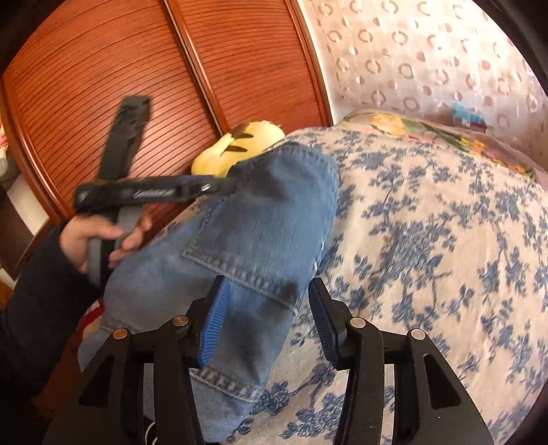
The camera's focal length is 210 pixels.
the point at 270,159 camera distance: 202 millimetres.
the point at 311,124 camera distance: 1122 millimetres.
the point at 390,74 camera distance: 1264 millimetres.
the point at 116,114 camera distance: 138 millimetres.
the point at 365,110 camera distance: 1149 millimetres.
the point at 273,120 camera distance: 933 millimetres.
